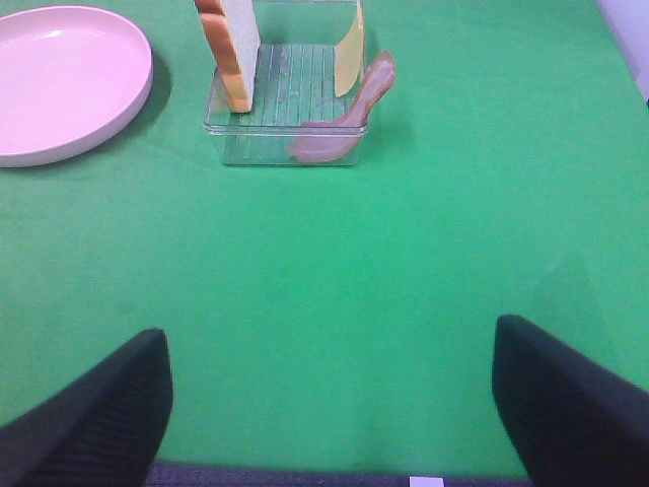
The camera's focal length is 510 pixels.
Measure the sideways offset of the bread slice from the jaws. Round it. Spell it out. Left by three inches.
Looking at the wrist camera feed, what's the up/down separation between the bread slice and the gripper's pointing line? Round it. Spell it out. Up by three inches.
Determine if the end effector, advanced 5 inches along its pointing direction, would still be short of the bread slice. Yep.
